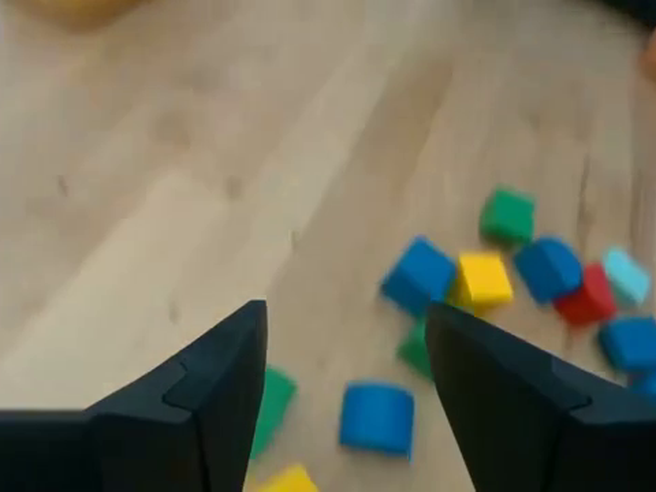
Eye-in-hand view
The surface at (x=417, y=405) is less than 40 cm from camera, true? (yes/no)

yes

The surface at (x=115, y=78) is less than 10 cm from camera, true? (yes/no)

no

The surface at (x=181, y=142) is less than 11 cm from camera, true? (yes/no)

no

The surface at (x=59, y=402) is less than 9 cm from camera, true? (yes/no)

no

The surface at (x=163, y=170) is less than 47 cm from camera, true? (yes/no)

yes

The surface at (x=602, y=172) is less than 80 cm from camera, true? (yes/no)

yes

